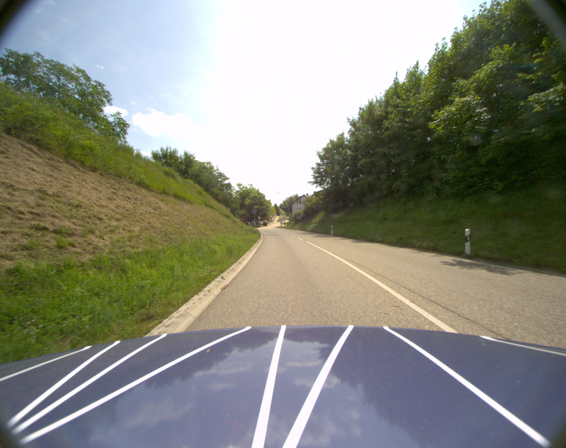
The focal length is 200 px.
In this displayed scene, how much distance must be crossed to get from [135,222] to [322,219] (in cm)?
2723

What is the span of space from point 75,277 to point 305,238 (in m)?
16.9

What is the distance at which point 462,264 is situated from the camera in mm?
7097

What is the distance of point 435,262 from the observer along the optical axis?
7441 mm

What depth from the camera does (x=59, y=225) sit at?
4142mm

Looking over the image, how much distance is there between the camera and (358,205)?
79.7 ft

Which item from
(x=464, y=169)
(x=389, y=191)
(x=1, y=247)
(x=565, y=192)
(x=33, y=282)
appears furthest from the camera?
(x=389, y=191)

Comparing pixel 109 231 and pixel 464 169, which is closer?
pixel 109 231

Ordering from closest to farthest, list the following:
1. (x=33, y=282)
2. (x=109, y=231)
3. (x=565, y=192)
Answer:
(x=33, y=282) < (x=109, y=231) < (x=565, y=192)

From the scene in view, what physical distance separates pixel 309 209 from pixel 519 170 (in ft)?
98.8

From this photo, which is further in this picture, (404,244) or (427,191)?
(427,191)

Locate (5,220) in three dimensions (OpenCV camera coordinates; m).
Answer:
(-4.73, -0.09, 3.37)

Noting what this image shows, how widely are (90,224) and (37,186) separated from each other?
1.35 m

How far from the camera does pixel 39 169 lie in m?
5.14

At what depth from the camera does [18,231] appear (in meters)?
3.39

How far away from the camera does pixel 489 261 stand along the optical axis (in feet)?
23.6

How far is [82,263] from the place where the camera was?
12.6ft

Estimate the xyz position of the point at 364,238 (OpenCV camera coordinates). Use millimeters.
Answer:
(6538, 979, 16148)

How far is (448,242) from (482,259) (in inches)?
80.2

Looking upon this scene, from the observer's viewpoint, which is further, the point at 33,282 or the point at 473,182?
the point at 473,182

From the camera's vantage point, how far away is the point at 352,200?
86.8 feet

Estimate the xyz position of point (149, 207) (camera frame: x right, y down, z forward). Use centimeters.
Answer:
(-577, -80, 854)

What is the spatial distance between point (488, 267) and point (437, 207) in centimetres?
652
